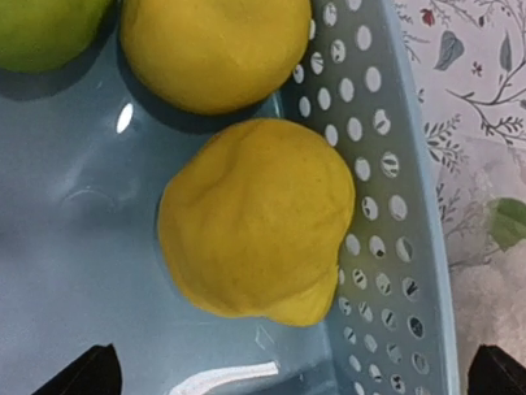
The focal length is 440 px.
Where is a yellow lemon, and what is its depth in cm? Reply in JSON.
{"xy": [255, 215], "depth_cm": 13.0}
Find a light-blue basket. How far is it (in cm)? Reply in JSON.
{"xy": [25, 182], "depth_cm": 15.8}
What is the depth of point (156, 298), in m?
0.176
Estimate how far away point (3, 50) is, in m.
0.119
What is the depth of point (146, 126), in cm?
18.1
